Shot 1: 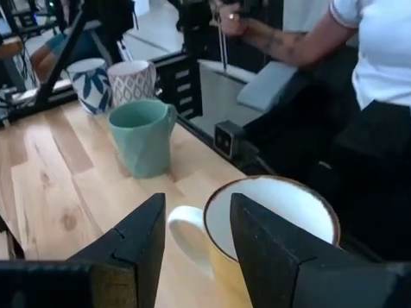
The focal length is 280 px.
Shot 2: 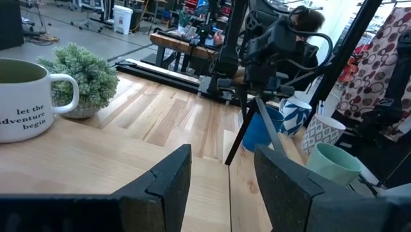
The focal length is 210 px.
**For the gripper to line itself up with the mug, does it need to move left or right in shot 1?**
left

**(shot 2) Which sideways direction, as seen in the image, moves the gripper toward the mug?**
left

